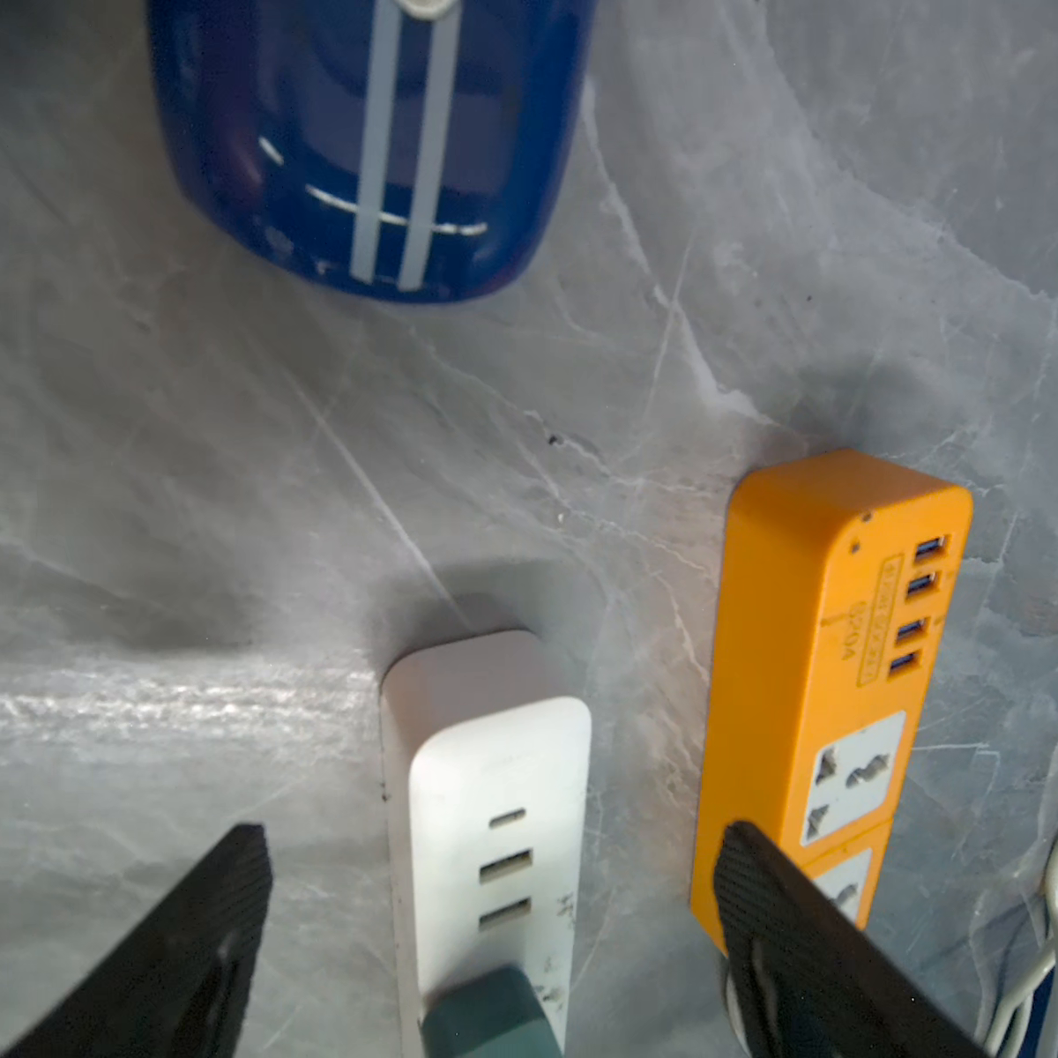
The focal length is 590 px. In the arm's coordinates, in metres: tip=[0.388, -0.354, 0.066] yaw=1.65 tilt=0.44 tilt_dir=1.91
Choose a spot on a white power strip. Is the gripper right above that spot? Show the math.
White power strip: at (484, 729)
Spot straight below the gripper: (451, 762)
Gap right in the image ≈ 0.006 m
Gap up in the image ≈ 0.006 m
Image right, in the arm's axes = (cos(yaw), sin(yaw)) = (cos(1.65), sin(1.65)) = (-0.079, 0.997)
Image up, in the arm's axes = (-sin(yaw), cos(yaw)) = (-0.997, -0.079)
Move = gap right × image right + gap up × image up = 0.006 × (-0.079, 0.997) + 0.006 × (-0.997, -0.079) = (-0.006, 0.006) m
New position = tip + move = (0.388, -0.354) + (-0.006, 0.006) = (0.382, -0.348) m
Distance to move = √((-0.006)² + 0.006²) = 0.008 m
Lined up (within 0.02 m)? 0.008 < 0.02, so yes
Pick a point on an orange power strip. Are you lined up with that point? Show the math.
Orange power strip: at (848, 531)
Spot straight below the gripper: (451, 762)
Gap right in the image ≈ 0.091 m
Gap up in the image ≈ 0.032 m
Image right, in the arm's axes = (cos(yaw), sin(yaw)) = (cos(1.65), sin(1.65)) = (-0.079, 0.997)
Image up, in the arm's axes = (-sin(yaw), cos(yaw)) = (-0.997, -0.079)
Move = gap right × image right + gap up × image up = 0.091 × (-0.079, 0.997) + 0.032 × (-0.997, -0.079) = (-0.039, 0.088) m
New position = tip + move = (0.388, -0.354) + (-0.039, 0.088) = (0.349, -0.266) m
Distance to move = √((-0.039)² + 0.088²) = 0.096 m
Lined up (within 0.02 m)? 0.096 ≥ 0.02, so no
